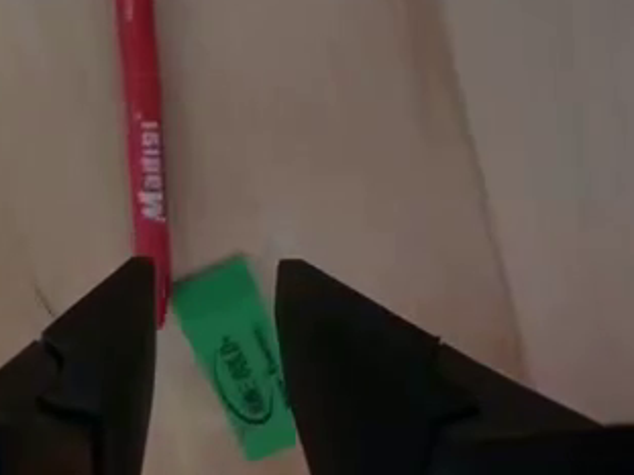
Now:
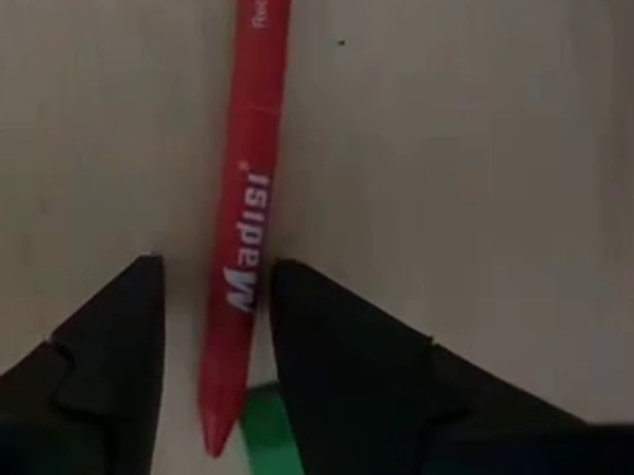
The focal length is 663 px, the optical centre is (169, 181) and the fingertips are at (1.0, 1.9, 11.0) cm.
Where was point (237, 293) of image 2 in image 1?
[150, 208]
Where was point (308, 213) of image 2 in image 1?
[193, 143]
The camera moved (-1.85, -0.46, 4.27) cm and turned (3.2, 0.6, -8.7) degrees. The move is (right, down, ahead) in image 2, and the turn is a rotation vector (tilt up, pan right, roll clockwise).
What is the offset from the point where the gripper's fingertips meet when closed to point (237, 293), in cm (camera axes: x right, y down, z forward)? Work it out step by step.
In image 1: (150, 208)
Lens distortion: small
Corrected for the turn = (150, 208) rotated by (-3.2, -0.6, 8.7) degrees = (136, 241)
Parallax in x = 136 − 237 = -101 px
Pixels from centre = 136 − 169 = -33 px
Depth = (focal length × move right − pixels from centre × move ahead) / parallax = (663 × (-1.85) − (-33) × 4.27) / (-101) = (-1226.55 − (-140.91)) / (-101) = -1085.64 / (-101) = 10.7 cm
Right of the camera = (x − centre x) × depth / focal length = (237 − 169) × 10.7 / 663 = 1.1 cm
Down from the camera = (y − centre y) × depth / focal length = (293 − 181) × 10.7 / 663 = 1.8 cm
From the fingertips = (right, down, depth) − fingertips = (1.1, 1.8, 10.7) − (1.0, 1.9, 11.0) = (0.1, -0.1, -0.3) cm
Would closing now pinch that exact spot? yes
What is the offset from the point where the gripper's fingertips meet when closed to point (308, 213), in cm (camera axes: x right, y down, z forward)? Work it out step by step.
In image 1: (193, 143)
Lens distortion: small
Corrected for the turn = (193, 143) rotated by (-3.2, -0.6, 8.7) degrees = (189, 183)
Parallax in x = 189 − 308 = -119 px
Pixels from centre = 189 − 169 = 20 px
Depth = (focal length × move right − pixels from centre × move ahead) / parallax = (663 × (-1.85) − 20 × 4.27) / (-119) = (-1226.55 − 85.4) / (-119) = -1311.95 / (-119) = 11.0 cm
Right of the camera = (x − centre x) × depth / focal length = (308 − 169) × 11.0 / 663 = 2.3 cm
Down from the camera = (y − centre y) × depth / focal length = (213 − 181) × 11.0 / 663 = 0.5 cm
From the fingertips = (right, down, depth) − fingertips = (2.3, 0.5, 11.0) − (1.0, 1.9, 11.0) = (1.3, -1.4, 0.0) cm
Would closing now pinch that exact spot? maybe
